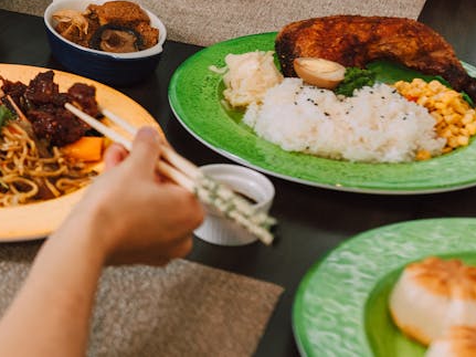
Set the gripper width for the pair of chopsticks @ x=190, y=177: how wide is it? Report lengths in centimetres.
Approximately 1.5 centimetres.
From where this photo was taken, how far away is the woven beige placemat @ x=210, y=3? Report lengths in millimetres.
Depth: 1295 millimetres.
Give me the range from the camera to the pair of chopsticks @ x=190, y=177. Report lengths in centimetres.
I'd say 87.4 centimetres.
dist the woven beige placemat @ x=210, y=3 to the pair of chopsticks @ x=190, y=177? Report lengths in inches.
My estimate is 17.6 inches.
